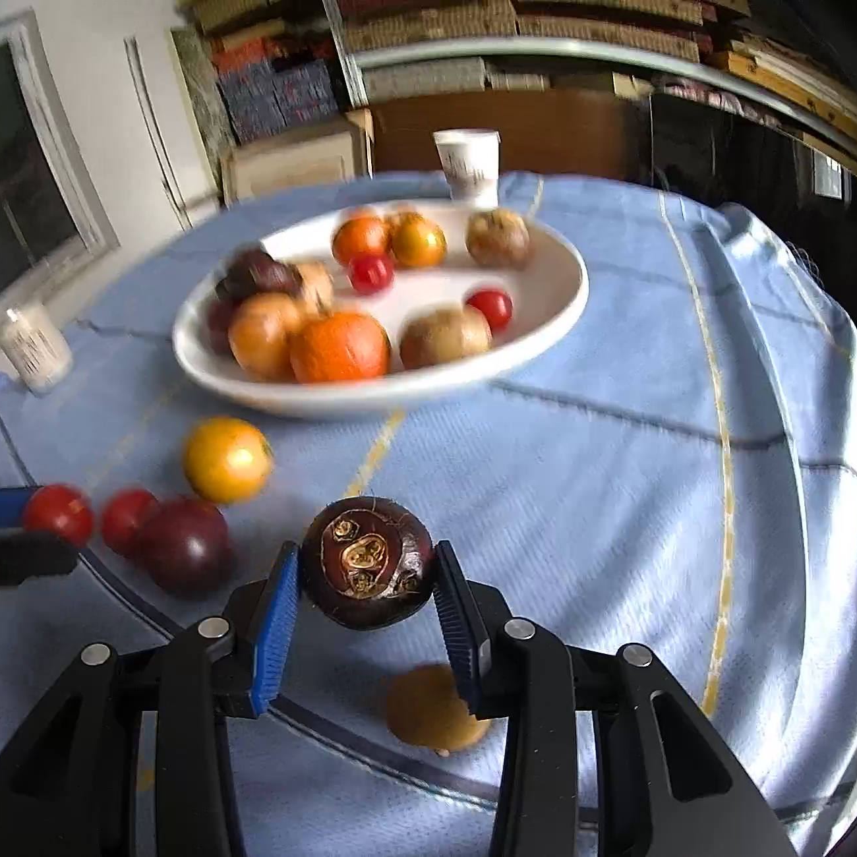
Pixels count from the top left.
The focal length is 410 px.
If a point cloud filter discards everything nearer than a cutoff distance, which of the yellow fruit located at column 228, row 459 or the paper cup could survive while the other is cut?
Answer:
the paper cup
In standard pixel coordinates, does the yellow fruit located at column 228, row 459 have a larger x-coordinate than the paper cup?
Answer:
no
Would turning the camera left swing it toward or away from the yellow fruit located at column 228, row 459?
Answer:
toward
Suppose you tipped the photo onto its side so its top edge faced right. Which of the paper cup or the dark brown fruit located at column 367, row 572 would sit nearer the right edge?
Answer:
the paper cup
